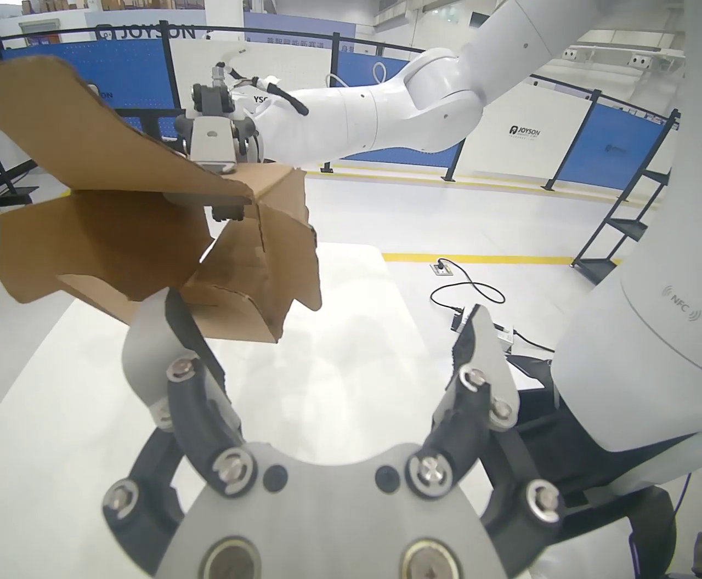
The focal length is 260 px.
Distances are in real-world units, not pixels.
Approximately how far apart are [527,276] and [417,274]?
799 millimetres

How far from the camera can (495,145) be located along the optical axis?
2906 millimetres

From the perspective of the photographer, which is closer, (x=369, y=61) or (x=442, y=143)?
(x=442, y=143)

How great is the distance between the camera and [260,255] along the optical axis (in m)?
0.205

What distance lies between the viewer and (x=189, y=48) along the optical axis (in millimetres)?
2085

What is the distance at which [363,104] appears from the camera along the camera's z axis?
299mm

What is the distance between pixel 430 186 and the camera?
113.22 inches

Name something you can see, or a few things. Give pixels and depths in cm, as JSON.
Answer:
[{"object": "carton", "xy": [108, 241], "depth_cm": 11.9}]

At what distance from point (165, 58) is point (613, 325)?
3.279 meters

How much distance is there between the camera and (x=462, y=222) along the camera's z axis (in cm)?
225.2

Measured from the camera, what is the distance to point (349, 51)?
229.0 cm

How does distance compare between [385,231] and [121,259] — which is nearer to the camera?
[121,259]

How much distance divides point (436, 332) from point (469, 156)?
269.0 cm

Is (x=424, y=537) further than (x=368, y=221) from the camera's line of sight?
No

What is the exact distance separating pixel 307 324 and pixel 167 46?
3008mm

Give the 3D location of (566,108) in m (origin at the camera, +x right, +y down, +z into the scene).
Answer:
(2.512, -2.022, 2.617)

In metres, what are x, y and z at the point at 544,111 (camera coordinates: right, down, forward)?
(2.268, -1.983, 2.645)

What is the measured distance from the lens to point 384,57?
2.423 meters
